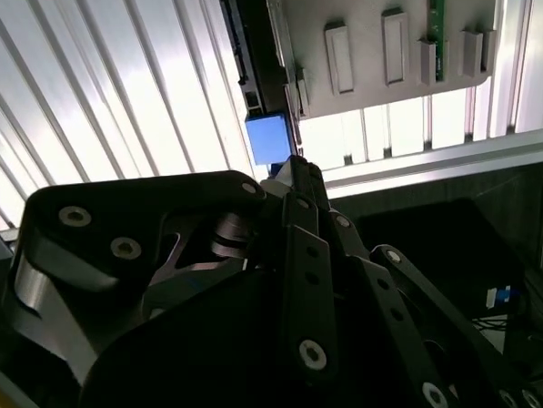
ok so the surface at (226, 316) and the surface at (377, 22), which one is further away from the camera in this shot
surface at (377, 22)
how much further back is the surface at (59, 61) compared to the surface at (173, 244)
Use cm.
22.6
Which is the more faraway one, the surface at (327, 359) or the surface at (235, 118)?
surface at (235, 118)
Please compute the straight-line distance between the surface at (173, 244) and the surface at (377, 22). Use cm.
27.4
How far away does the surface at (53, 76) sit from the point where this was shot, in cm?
33.1
